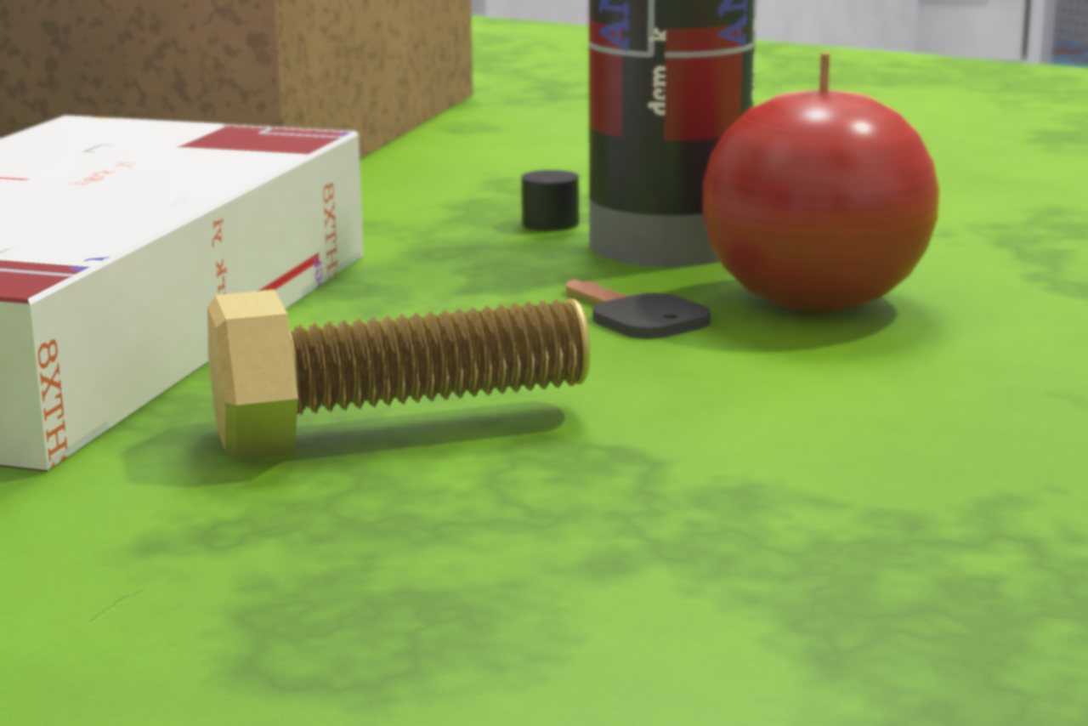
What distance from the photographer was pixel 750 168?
0.459 meters

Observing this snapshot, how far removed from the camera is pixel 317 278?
0.507 metres

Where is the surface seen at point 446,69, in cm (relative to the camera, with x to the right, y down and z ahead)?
(-3.9, -11.9, 74.4)

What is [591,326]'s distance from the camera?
47.2 cm

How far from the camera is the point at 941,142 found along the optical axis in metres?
0.681

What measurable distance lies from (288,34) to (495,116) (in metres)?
0.157

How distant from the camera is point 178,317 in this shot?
0.431 meters

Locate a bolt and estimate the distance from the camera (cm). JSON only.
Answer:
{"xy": [375, 361], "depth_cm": 39.1}

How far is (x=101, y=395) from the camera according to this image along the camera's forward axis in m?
0.400

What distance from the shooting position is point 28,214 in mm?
437

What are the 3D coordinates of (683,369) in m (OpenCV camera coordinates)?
(0.033, 0.002, 0.440)

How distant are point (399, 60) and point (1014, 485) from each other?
0.380 metres

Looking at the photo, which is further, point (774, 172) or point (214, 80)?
point (214, 80)

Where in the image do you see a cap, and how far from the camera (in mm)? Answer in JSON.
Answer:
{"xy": [550, 200], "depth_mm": 561}

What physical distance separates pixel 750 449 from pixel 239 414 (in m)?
0.107

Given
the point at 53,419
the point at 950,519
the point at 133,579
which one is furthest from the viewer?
the point at 53,419

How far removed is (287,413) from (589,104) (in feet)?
0.609

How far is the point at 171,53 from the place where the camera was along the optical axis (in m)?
0.596

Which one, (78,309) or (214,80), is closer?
(78,309)
